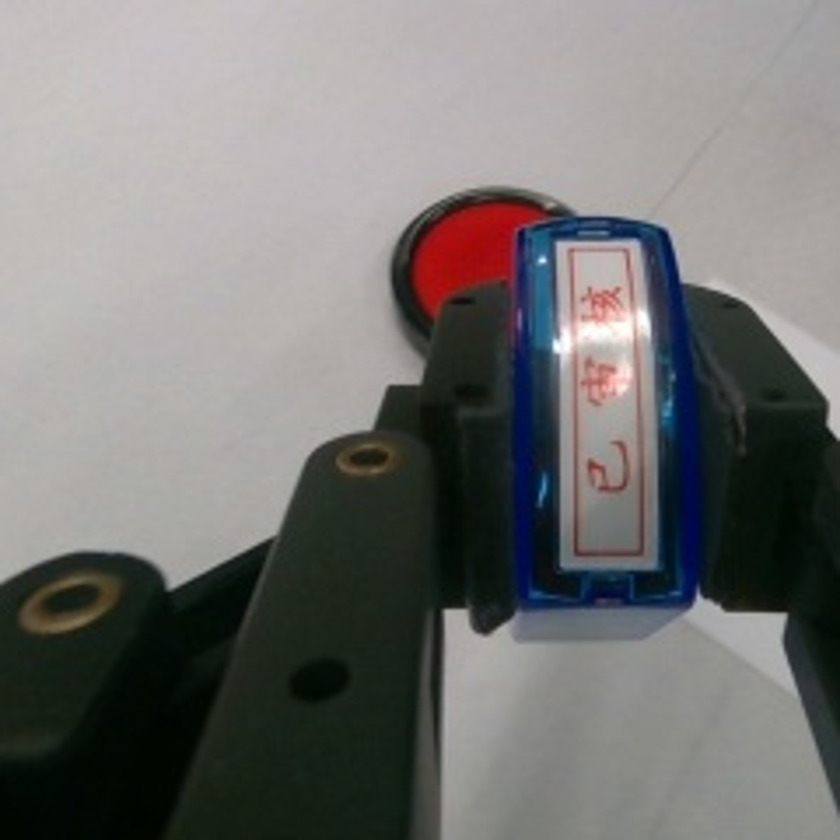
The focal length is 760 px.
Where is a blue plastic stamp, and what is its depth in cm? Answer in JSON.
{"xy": [603, 379], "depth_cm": 9.8}
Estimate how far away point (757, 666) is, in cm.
19.8
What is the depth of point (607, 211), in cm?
26.3
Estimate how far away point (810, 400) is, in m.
0.09
